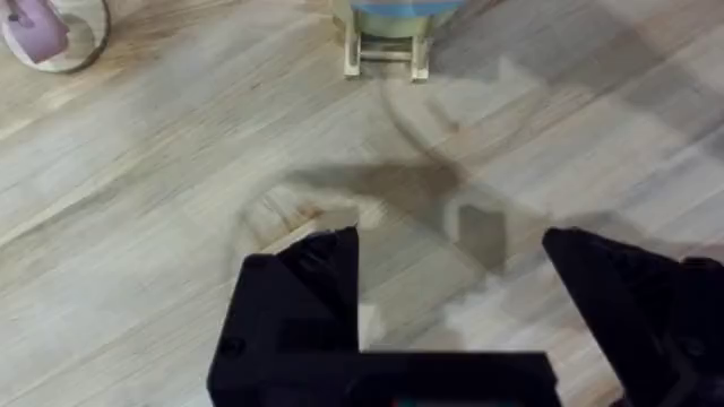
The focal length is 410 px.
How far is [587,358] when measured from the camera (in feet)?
1.373

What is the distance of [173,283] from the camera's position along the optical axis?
413mm

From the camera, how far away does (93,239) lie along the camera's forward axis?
0.412 meters

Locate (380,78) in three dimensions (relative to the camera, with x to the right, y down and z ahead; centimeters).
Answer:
(2.2, -13.2, 42.1)

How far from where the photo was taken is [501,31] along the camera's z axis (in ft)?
1.390

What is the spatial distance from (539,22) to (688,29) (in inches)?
6.15

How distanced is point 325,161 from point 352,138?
36 mm

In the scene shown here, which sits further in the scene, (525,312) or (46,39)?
(525,312)

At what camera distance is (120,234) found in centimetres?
41.3

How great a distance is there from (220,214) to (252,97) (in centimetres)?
12.3

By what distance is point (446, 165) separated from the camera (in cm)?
42.0

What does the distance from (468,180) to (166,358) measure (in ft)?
1.157

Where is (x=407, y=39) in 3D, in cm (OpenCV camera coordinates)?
(4.9, -17.0, 41.4)

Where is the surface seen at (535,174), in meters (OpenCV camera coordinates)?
(0.181, -0.034, 0.422)

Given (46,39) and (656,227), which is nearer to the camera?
(46,39)

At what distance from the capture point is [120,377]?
410mm

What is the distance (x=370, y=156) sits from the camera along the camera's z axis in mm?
419

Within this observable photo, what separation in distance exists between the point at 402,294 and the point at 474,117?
0.196m

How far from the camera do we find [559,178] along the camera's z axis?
0.422 metres

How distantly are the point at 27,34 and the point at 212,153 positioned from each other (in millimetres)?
169
